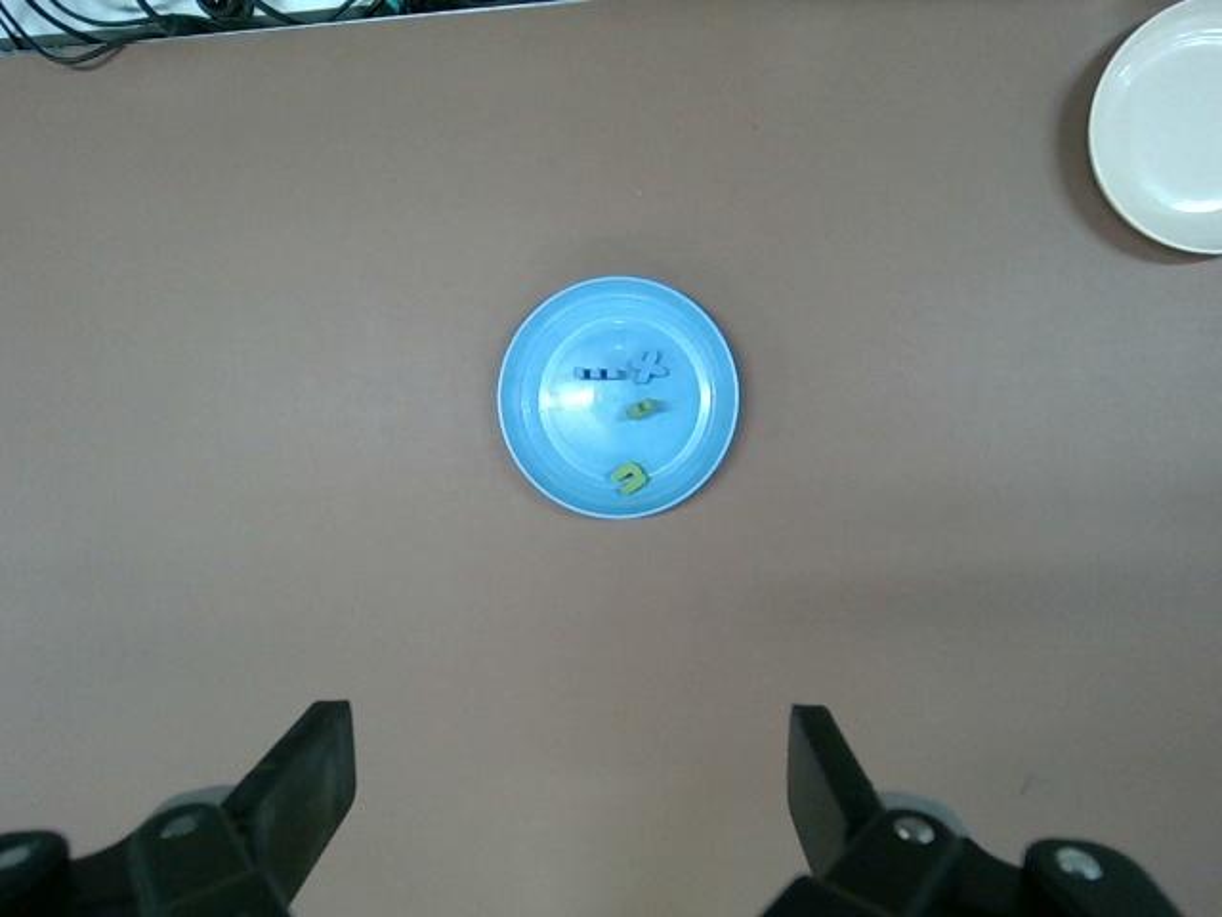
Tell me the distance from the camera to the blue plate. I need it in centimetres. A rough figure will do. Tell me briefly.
Roughly 63cm from the viewpoint.
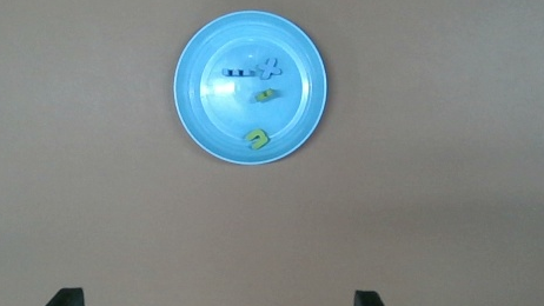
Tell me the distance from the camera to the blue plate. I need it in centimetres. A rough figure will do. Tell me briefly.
Roughly 61cm from the viewpoint.
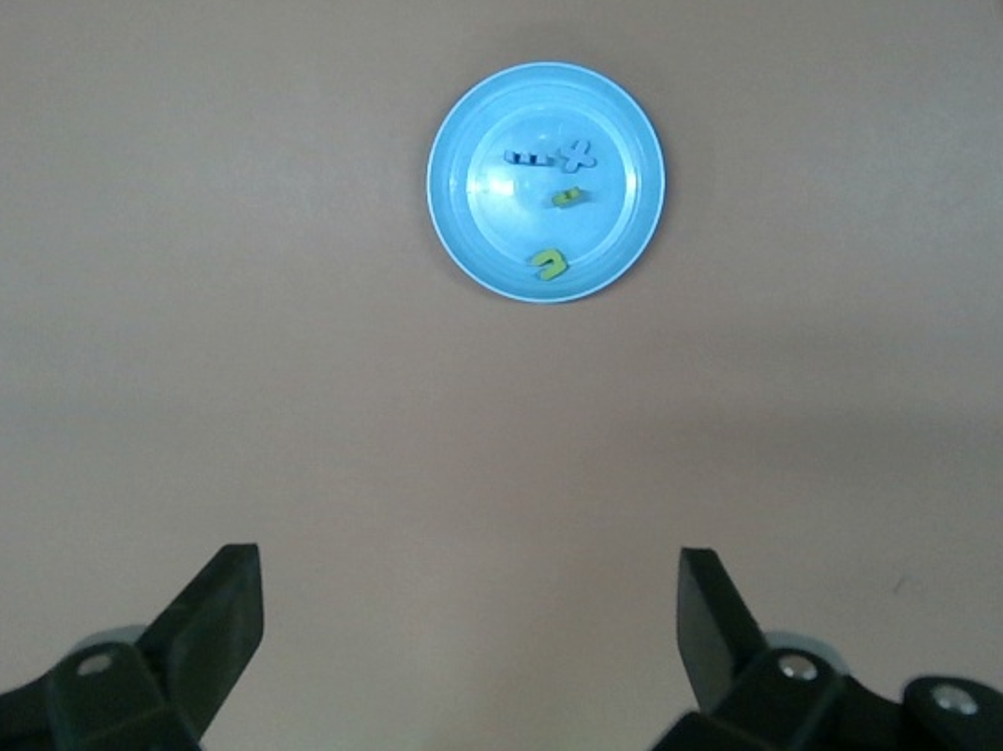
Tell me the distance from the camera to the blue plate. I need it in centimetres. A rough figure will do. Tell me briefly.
Roughly 61cm from the viewpoint.
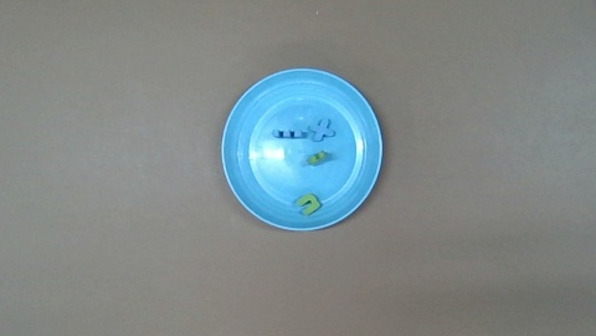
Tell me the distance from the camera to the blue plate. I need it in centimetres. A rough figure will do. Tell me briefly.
Roughly 61cm from the viewpoint.
